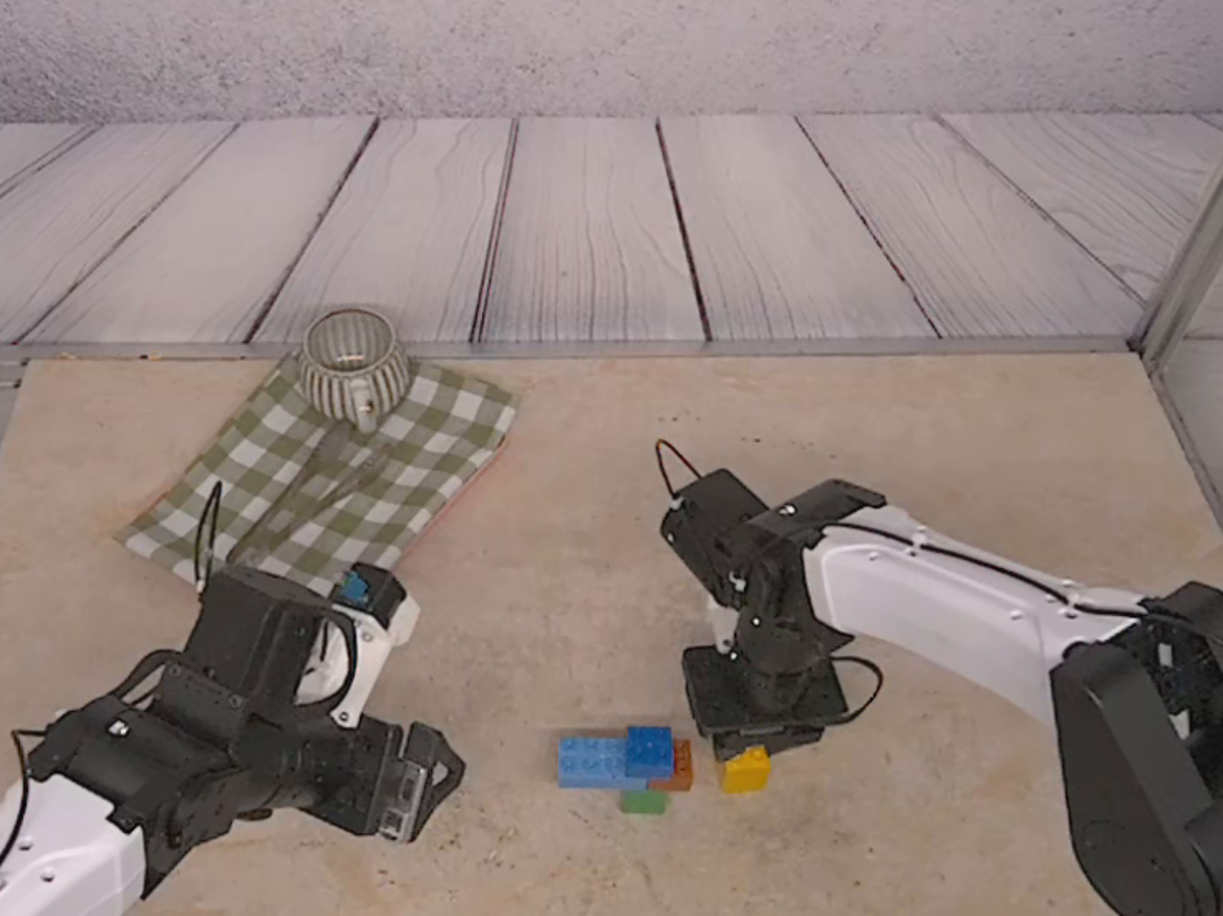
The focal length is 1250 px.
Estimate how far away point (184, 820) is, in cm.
56.8
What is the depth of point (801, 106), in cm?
107.5
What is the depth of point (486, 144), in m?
1.099
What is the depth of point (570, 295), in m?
1.230
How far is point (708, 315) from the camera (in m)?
1.249
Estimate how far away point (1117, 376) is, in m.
1.229
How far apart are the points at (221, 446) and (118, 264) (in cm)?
21.5
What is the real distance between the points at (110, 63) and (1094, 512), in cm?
93.4
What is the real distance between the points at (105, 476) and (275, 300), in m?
0.239
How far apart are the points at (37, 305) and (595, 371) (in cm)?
55.4
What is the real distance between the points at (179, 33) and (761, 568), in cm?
65.4
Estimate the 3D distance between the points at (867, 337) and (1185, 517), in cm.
33.2
